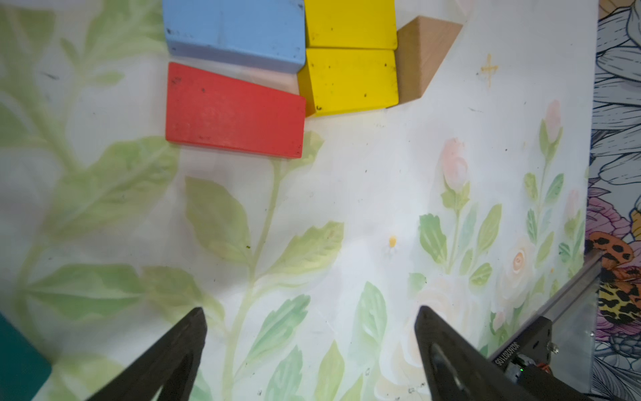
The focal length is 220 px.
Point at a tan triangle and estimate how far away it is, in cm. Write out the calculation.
Location: (428, 46)
Endpoints: (398, 45), (437, 68)
Size in pixels = √((437 - 398)² + (68 - 45)²) = 45 px
Real size ≈ 2.7 cm
Depth = focal length · real size / size in pixels = 220 · 2.7 / 45 = 13.2 cm
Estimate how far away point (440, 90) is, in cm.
17.9
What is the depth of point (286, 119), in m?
0.11
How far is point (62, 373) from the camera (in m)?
0.10
